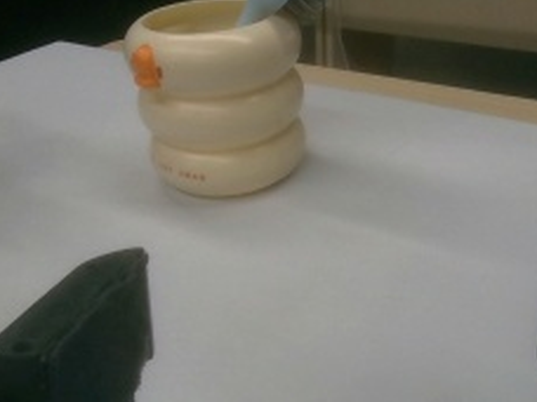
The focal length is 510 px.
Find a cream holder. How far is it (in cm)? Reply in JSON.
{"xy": [213, 67], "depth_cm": 27.0}
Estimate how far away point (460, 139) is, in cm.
37.2
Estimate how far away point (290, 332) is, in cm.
23.4
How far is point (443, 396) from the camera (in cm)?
20.4
